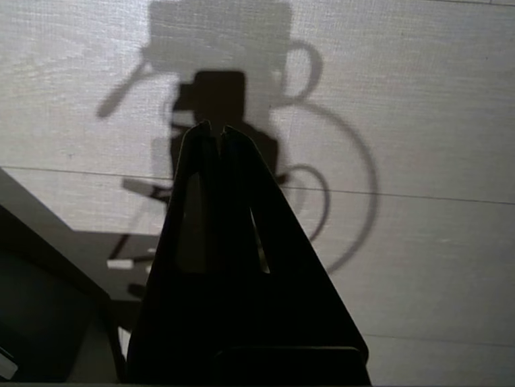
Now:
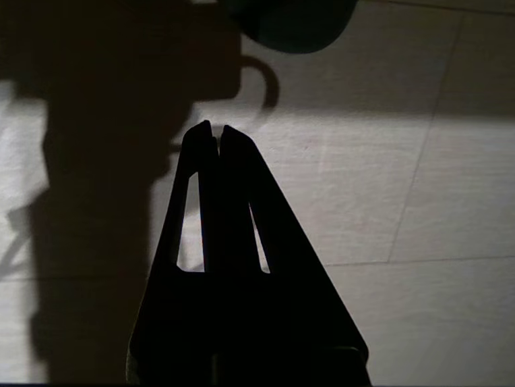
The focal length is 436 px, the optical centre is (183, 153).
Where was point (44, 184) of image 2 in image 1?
out of view
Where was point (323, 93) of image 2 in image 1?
out of view
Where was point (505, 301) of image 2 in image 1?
out of view
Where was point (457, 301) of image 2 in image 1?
out of view
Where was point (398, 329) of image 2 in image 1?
[497, 86]
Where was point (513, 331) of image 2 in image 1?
out of view
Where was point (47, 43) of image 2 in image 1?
out of view
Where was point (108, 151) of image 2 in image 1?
out of view
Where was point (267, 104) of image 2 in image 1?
out of view
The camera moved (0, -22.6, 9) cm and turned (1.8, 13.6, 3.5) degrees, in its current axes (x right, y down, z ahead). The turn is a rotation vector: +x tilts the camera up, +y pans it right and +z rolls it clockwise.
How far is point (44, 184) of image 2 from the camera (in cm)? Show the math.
Match in image 1: out of view, so can't triangulate
Depth by eye ≈ 26.3 cm
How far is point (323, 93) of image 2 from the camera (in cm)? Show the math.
Match in image 1: out of view, so can't triangulate
Depth by eye ≈ 28.5 cm
